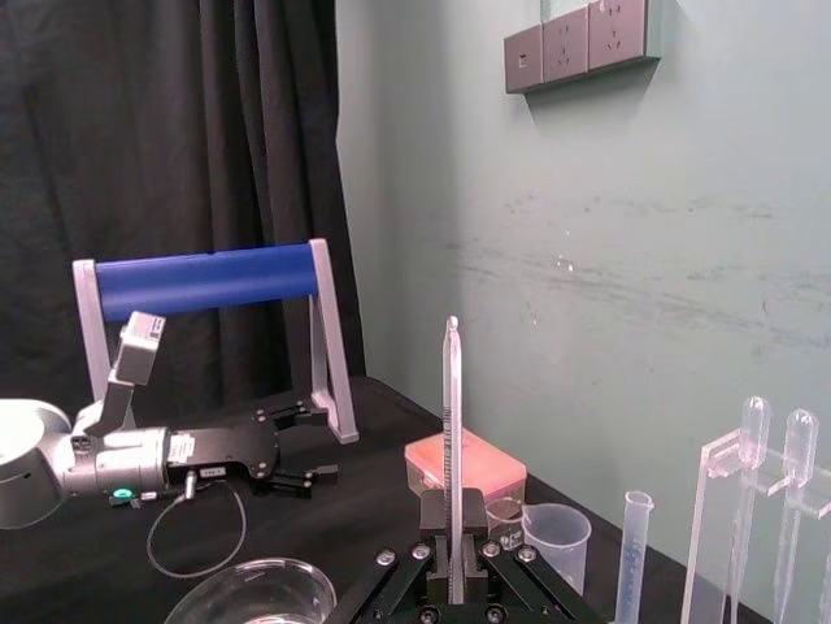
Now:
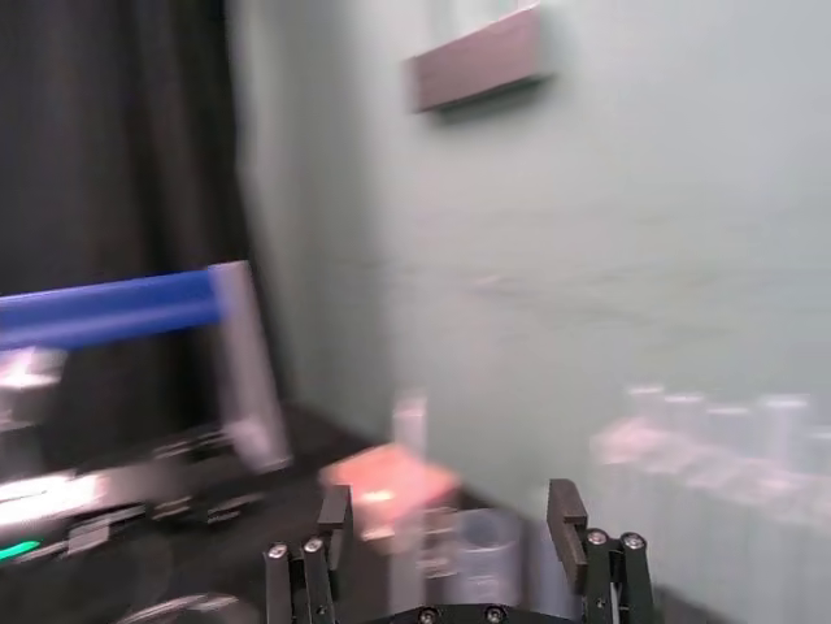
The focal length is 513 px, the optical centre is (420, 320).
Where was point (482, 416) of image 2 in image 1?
[554, 409]
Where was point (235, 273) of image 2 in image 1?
[323, 249]
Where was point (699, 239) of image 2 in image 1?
[815, 240]
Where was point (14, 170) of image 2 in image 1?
[127, 146]
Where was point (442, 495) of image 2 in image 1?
[508, 486]
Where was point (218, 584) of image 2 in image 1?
[294, 547]
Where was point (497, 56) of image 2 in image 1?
[600, 36]
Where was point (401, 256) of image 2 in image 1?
[482, 241]
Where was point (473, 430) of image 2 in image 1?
[543, 422]
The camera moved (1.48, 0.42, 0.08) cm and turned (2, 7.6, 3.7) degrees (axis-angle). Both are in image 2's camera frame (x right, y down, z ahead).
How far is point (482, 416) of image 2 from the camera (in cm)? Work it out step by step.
Match in image 1: (554, 409)
Lens distortion: small
Corrected for the turn = (554, 409) rotated by (-2, -7.6, -3.7) degrees = (490, 418)
Disparity in x = 490 - 482 = 8 px, too small to triangulate
Depth by eye ≈ 97.3 cm
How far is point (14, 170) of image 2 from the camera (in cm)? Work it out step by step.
Match in image 1: (127, 146)
Lens distortion: small
Corrected for the turn = (127, 146) rotated by (-2, -7.6, -3.7) degrees = (21, 174)
Disparity in x = 21 - 14 = 7 px, too small to triangulate
Depth by eye ≈ 106.2 cm
